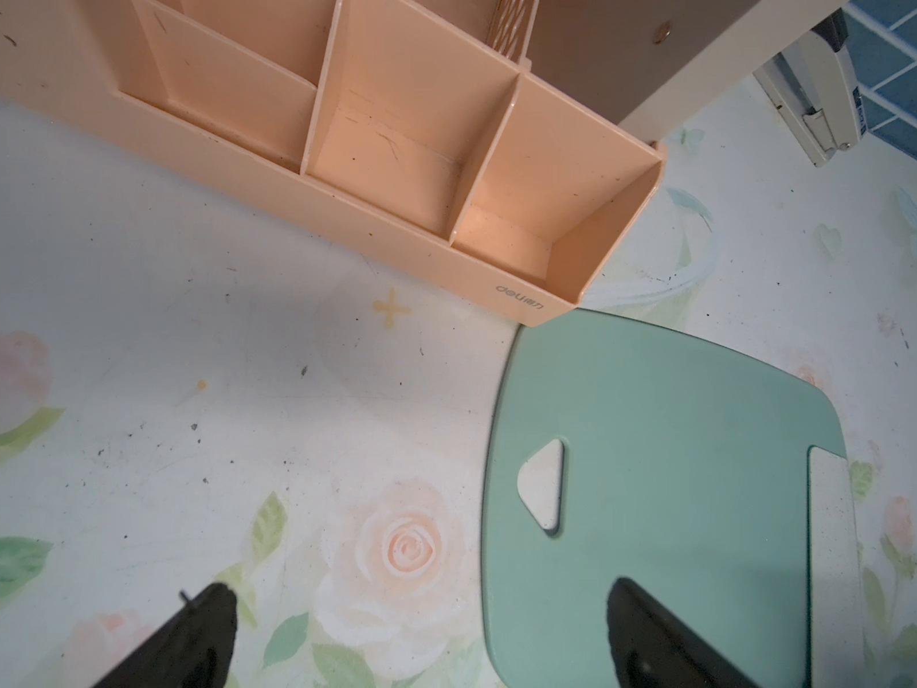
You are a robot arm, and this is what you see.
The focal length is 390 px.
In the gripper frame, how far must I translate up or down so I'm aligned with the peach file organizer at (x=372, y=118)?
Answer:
Up: 4.0 inches.
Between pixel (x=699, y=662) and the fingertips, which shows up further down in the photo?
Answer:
Pixel (x=699, y=662).
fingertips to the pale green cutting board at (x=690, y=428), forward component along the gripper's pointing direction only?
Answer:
Approximately 7.1 inches.
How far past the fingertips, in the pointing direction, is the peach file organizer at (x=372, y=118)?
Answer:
Approximately 7.3 inches.
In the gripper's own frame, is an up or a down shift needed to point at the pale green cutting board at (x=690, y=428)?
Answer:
Down.
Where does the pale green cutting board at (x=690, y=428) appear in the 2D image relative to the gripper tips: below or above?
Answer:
Above.
